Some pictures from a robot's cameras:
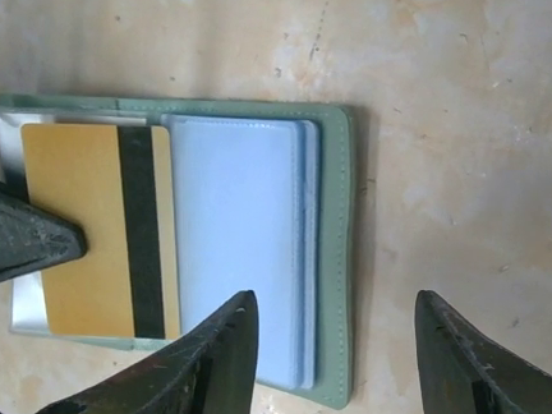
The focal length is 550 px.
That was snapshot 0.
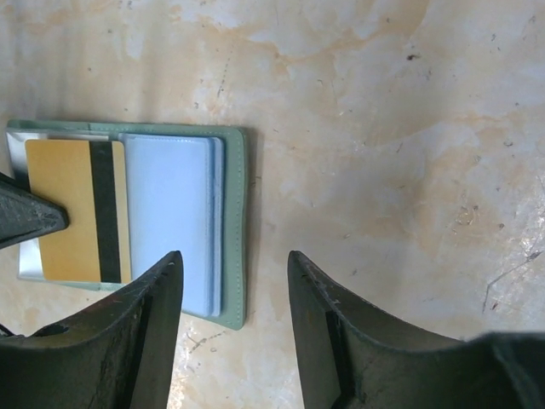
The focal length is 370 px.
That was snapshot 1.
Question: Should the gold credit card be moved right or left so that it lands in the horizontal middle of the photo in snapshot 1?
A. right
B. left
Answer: A

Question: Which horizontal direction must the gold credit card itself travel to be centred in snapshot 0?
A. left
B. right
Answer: B

